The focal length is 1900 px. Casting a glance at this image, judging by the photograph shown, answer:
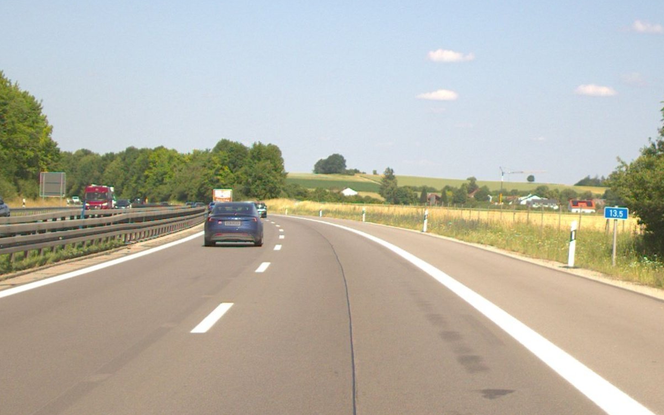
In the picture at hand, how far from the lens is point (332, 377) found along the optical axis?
627 inches

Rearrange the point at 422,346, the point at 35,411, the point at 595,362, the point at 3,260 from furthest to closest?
the point at 3,260
the point at 422,346
the point at 595,362
the point at 35,411

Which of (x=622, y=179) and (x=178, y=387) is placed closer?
(x=178, y=387)

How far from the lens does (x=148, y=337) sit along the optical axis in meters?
20.3

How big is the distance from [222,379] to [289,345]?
145 inches

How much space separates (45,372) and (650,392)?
523 cm

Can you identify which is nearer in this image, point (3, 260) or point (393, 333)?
point (393, 333)

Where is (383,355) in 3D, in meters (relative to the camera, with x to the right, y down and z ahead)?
(0.49, 1.40, 18.05)

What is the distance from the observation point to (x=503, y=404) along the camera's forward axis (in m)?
14.0

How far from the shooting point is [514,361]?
17.7 meters

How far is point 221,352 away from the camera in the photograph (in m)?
18.7

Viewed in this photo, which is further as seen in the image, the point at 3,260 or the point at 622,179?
the point at 622,179

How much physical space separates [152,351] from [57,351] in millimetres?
924

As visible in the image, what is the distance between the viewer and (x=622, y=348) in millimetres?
19293

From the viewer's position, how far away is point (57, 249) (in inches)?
1700

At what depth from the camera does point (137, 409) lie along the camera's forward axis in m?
13.5

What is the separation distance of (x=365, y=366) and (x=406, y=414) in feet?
12.7

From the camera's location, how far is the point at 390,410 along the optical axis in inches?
536

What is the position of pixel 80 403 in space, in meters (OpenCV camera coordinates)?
(-1.84, 1.42, 13.89)

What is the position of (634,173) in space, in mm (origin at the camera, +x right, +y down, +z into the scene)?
(7541, -844, 47158)

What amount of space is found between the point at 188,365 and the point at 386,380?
2186 millimetres

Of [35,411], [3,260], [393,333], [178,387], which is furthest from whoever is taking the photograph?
[3,260]

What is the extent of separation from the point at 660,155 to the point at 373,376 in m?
35.8
